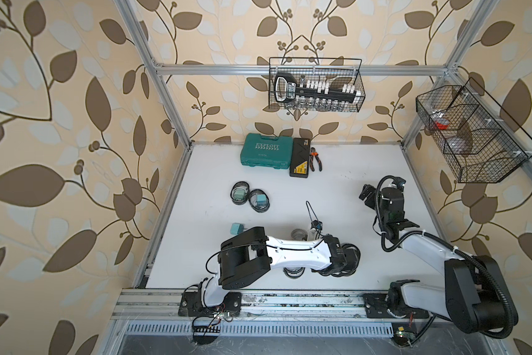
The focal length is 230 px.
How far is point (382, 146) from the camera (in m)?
1.22
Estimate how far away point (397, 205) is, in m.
0.68
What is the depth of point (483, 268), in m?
0.42
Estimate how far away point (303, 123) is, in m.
1.17
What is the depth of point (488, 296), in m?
0.44
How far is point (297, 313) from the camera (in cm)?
74.5
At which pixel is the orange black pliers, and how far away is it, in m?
(314, 155), 1.169 m
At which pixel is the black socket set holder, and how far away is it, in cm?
(287, 87), 85.6 cm
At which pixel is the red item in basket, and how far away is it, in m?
(442, 124), 0.822 m
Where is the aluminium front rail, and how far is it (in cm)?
(254, 302), 76.6 cm
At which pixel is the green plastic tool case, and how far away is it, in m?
(257, 150), 1.142 m
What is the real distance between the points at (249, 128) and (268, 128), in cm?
9.7
